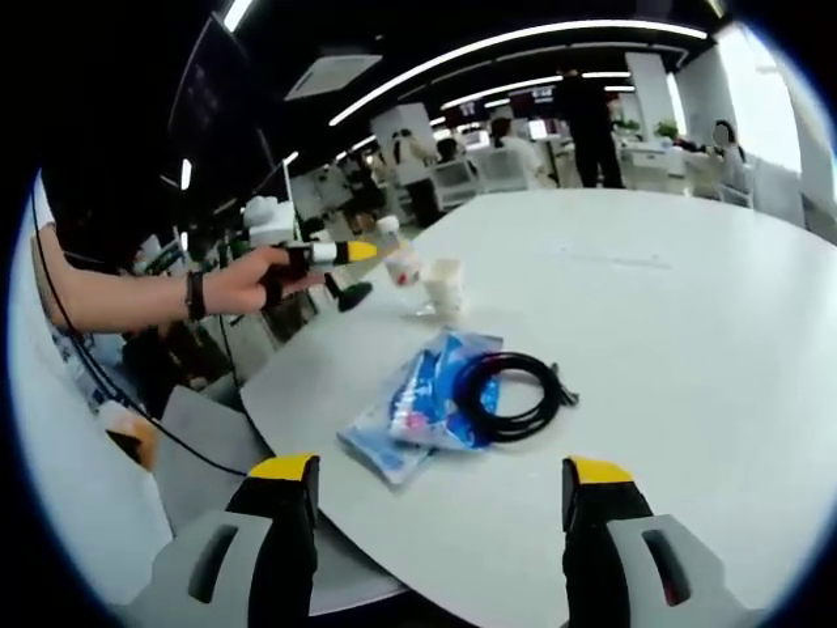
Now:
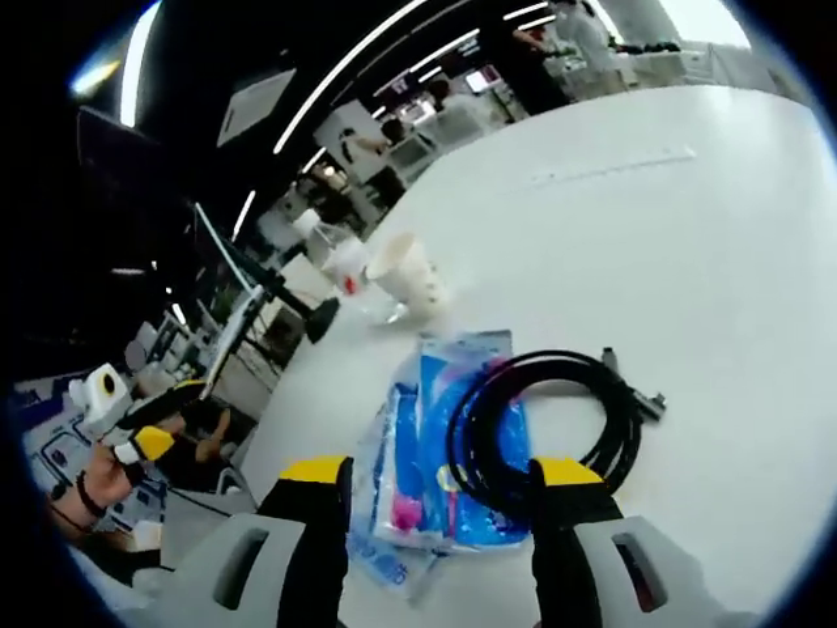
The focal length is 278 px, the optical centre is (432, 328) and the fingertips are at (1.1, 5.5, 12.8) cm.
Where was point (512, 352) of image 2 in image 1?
[500, 349]
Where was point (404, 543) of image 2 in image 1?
[410, 439]
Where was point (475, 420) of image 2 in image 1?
[470, 379]
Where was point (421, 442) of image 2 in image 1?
[436, 384]
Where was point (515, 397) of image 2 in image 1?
[496, 374]
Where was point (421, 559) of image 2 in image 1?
[415, 455]
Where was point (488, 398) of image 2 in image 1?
[479, 371]
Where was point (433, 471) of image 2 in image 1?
[441, 400]
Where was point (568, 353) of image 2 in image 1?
[531, 358]
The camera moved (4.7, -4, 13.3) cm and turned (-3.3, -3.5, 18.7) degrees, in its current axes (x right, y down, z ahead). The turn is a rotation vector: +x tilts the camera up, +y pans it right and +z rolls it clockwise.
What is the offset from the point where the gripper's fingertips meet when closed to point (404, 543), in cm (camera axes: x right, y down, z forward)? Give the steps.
Same point in image 1: (410, 439)
Lens distortion: too large to triangulate
Estimated depth ≈ 13.6 cm
Right of the camera ≈ -1.7 cm
Down from the camera ≈ 13.5 cm
Offset = (right, down, depth) - fingertips = (-1.7, 13.5, 13.6) - (1.1, 5.5, 12.8) = (-2.8, 8.0, 0.8) cm
Between the fingers? no
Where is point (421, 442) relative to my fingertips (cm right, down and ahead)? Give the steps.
Same point in image 1: (436, 384)
Lens distortion: too large to triangulate
Estimated depth ≈ 17.2 cm
Right of the camera ≈ -0.7 cm
Down from the camera ≈ 7.5 cm
Offset = (right, down, depth) - fingertips = (-0.7, 7.5, 17.2) - (1.1, 5.5, 12.8) = (-1.8, 2.0, 4.4) cm
Between the fingers? no
